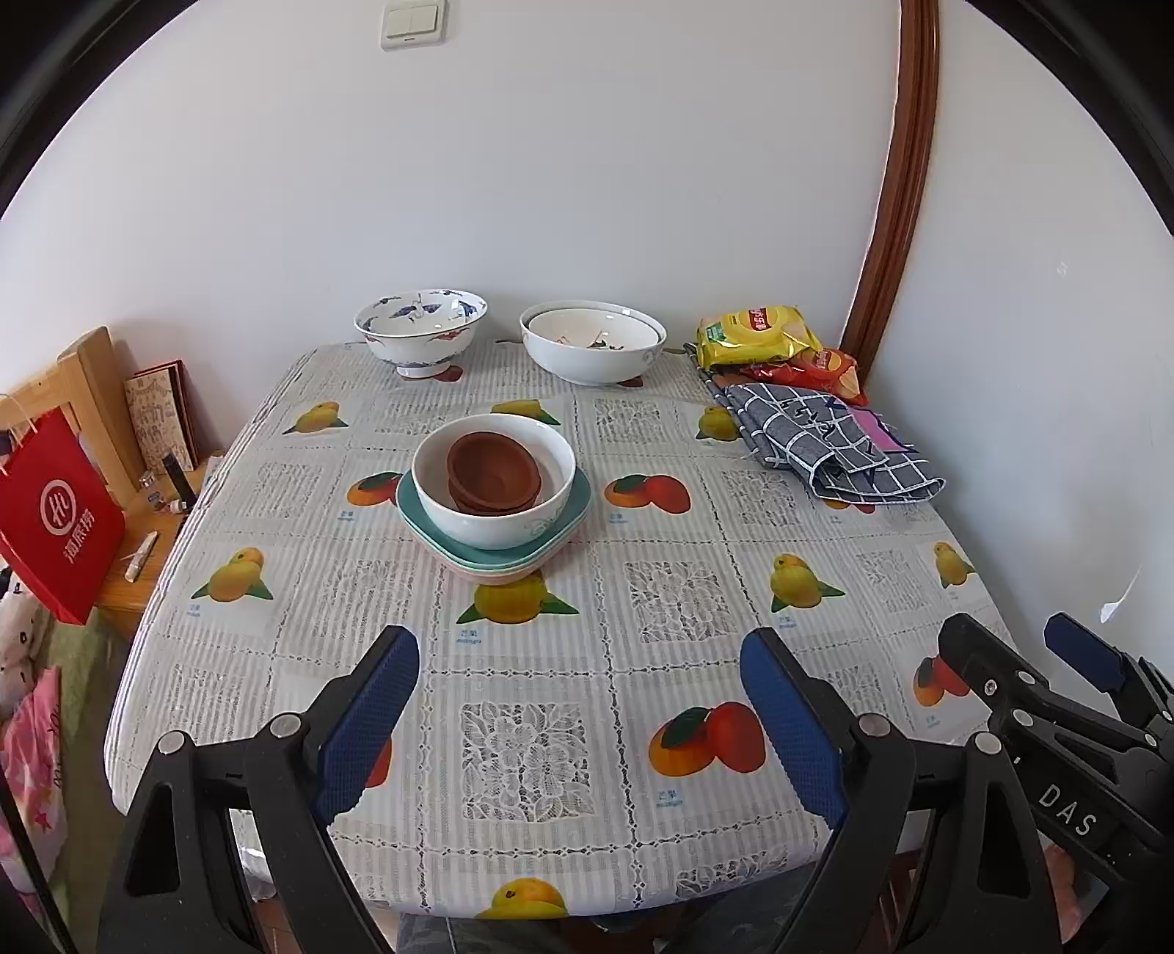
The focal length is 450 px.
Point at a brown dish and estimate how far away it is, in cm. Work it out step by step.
Pixel: (495, 478)
Edge pixels: (447, 473), (539, 473)
Apparent span = 539 - 447 = 92 px
Real span ≈ 7.1 cm
Depth = focal length * real span / apparent span = 450 * 7.1 / 92 = 34.7 cm
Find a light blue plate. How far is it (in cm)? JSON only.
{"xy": [495, 561], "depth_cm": 30.6}
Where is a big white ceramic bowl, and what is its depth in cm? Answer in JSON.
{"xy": [540, 439], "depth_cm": 36.5}
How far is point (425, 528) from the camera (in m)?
0.319
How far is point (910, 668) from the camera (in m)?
0.303
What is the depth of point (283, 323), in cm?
58.0
